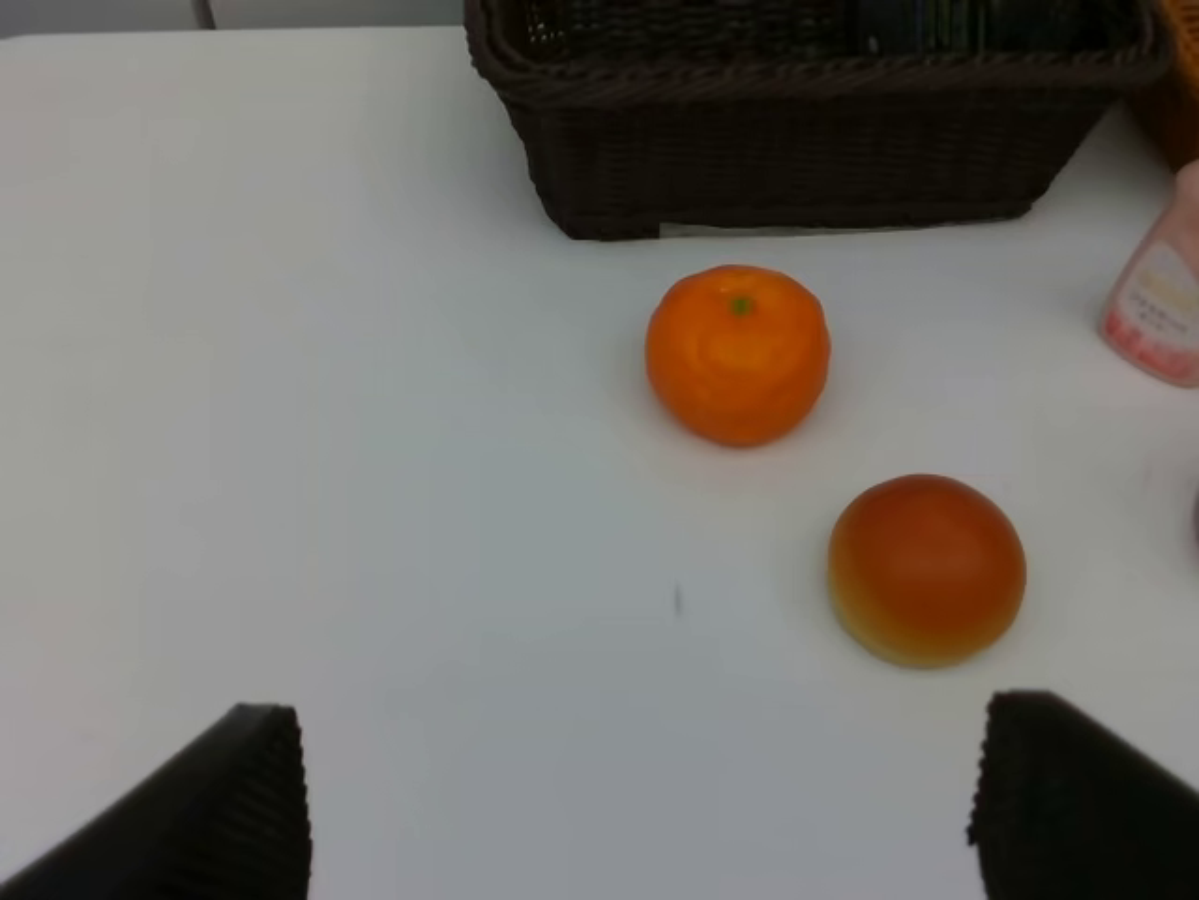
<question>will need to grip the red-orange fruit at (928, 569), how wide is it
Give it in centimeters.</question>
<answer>~6.1 cm.</answer>
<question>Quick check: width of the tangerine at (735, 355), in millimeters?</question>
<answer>~68 mm.</answer>
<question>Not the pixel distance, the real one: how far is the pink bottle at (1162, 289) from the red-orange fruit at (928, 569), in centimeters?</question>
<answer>~16.3 cm.</answer>
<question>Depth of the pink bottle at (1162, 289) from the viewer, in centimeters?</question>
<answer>~42.9 cm.</answer>
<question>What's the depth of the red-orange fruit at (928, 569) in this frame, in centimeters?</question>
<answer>~35.5 cm.</answer>
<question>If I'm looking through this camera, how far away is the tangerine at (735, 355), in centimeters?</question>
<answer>~41.1 cm.</answer>
